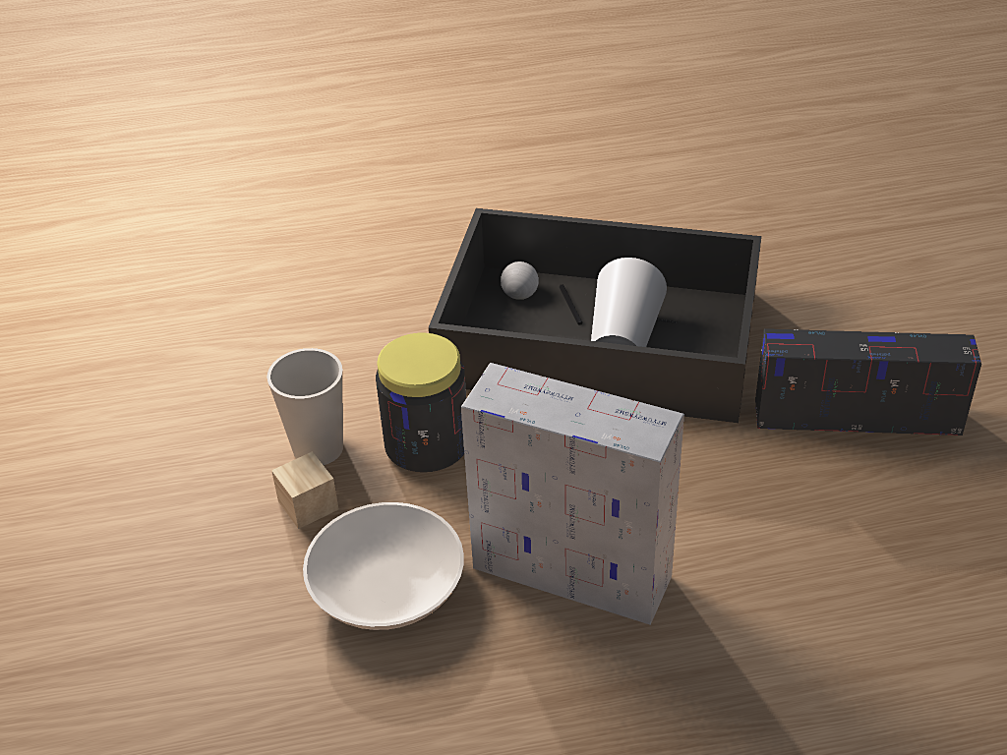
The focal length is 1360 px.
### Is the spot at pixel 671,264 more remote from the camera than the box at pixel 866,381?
Yes

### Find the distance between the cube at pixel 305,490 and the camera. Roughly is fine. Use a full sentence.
The image puts the cube at pixel 305,490 at a depth of 1.2 metres.

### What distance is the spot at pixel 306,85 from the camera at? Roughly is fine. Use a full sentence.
Seen from the camera, the spot at pixel 306,85 lies at a depth of 1.8 metres.

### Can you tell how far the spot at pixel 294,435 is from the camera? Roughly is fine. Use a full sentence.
The range from the camera to the spot at pixel 294,435 is 1.2 metres.

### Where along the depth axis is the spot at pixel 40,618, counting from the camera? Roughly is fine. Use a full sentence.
Measured from the camera, the spot at pixel 40,618 is 1.1 metres away.

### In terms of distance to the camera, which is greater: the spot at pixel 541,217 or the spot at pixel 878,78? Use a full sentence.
Of the pair the spot at pixel 541,217 and the spot at pixel 878,78, the one farther out is the spot at pixel 878,78.

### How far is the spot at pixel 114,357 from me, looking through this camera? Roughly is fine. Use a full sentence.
The spot at pixel 114,357 sits 1.4 metres from the camera.

